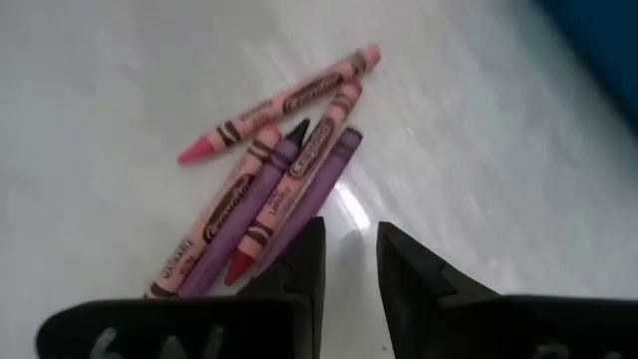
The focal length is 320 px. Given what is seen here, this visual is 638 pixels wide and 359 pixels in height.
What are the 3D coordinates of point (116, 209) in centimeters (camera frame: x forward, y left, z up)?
(12.3, 7.9, -1.1)

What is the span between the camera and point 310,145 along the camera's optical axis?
13.0 centimetres

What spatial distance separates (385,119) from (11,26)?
159mm

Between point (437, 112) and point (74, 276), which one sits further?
point (437, 112)

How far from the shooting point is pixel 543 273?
0.136 metres

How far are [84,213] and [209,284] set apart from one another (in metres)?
0.055

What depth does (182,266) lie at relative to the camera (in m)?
0.116

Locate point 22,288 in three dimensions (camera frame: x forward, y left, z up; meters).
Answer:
(0.115, 0.108, -0.039)

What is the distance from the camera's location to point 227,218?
122mm

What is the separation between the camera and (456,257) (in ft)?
0.438

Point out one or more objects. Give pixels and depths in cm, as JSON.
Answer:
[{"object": "crayons", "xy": [269, 199], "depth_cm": 12.6}]

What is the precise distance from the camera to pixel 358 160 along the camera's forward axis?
0.137m

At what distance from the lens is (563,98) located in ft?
0.504

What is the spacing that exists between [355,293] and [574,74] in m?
0.151

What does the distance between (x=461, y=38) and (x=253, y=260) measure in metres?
0.139

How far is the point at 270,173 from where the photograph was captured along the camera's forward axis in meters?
0.127

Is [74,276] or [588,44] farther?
[588,44]

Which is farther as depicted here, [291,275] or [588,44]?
[588,44]
